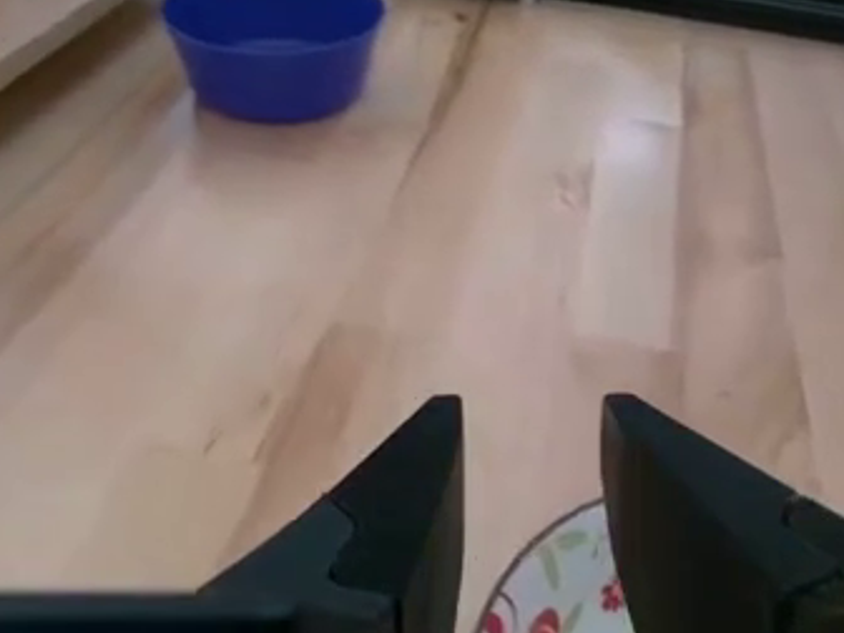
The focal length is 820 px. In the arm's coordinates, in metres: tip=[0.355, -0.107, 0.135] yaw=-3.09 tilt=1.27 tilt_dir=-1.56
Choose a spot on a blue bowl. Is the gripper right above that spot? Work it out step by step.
Blue bowl: pixel (270, 23)
Going straight down, the gripper lands: below the picture
Error right in the picture: about -0.117 m
Error up in the picture: about 0.417 m
Picture right, in the arm's axes = (cos(yaw), sin(yaw)) = (cos(-3.09), sin(-3.09)) = (-0.999, -0.052)
Picture up, in the arm's axes = (-sin(yaw), cos(yaw)) = (0.052, -0.999)
Move = error right * picture right + error up * picture up = -0.117 * (-0.999, -0.052) + 0.417 * (0.052, -0.999) = (0.139, -0.410) m
Goal = tip + move = (0.355, -0.107) + (0.139, -0.410) = (0.494, -0.517) m
Distance to move = sqrt(0.139^2 + (-0.410)^2) = 0.433 m
Lined up (within 0.02 m)? 0.433 >= 0.02, so no
